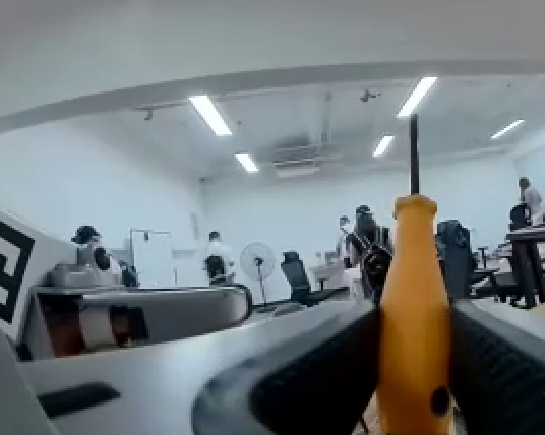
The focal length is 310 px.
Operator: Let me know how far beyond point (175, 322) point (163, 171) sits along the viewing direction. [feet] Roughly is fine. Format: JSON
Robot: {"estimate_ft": 18}
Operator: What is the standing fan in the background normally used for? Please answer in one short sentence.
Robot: It is normally used to circulate air and cool a room.
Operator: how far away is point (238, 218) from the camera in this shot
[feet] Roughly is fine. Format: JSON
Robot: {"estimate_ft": 21}
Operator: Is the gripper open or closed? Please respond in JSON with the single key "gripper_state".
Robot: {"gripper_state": "closed"}
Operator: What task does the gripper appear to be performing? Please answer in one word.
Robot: Holding
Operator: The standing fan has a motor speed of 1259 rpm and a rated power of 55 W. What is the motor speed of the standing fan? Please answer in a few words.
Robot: 1259 rpm
